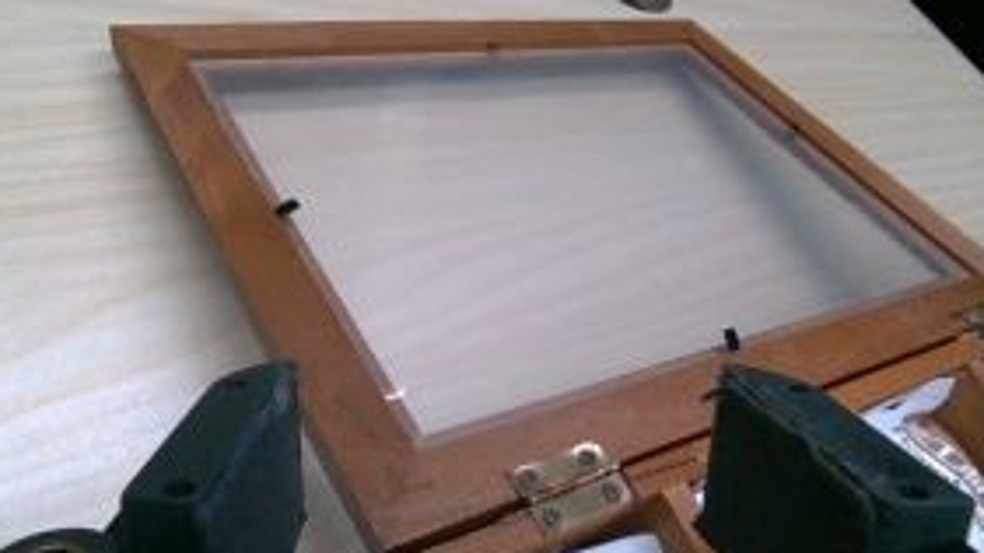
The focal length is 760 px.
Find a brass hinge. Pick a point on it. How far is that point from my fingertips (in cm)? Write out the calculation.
Where the fingertips would meet: pixel (509, 432), depth: about 11.4 cm
Brass hinge: pixel (572, 484), depth: about 15.9 cm
Forward = object depth - fingertip depth = 15.9 - 11.4 = 4.5 cm
Right of the fingertips: about 1.7 cm
Down from the fingertips: about 1.4 cm
Distance = sqrt(forward^2 + right^2 + down^2) = sqrt(4.5^2 + 1.7^2 + 1.4^2) = 5.0 cm
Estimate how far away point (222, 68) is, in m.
0.242
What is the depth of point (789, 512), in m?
0.083
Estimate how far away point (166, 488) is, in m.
0.071
